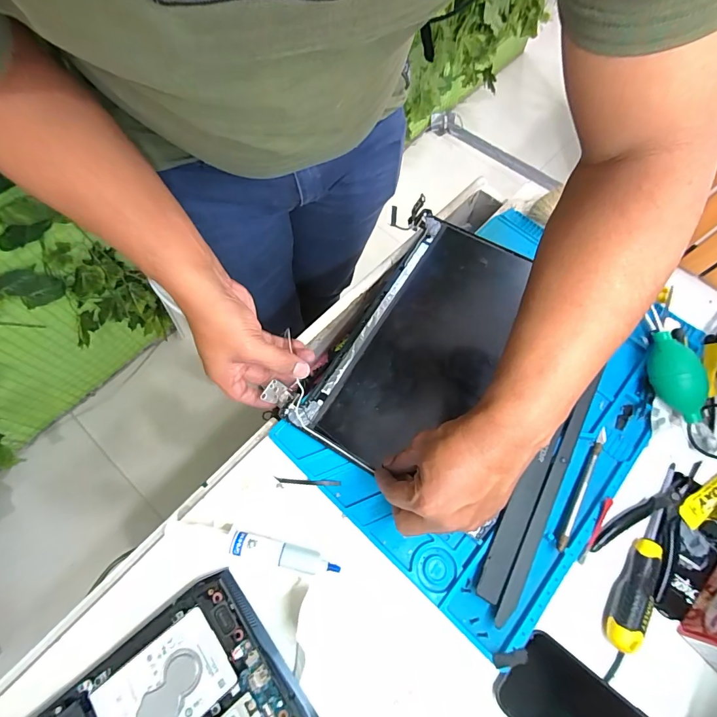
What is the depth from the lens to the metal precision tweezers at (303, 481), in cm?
40.7
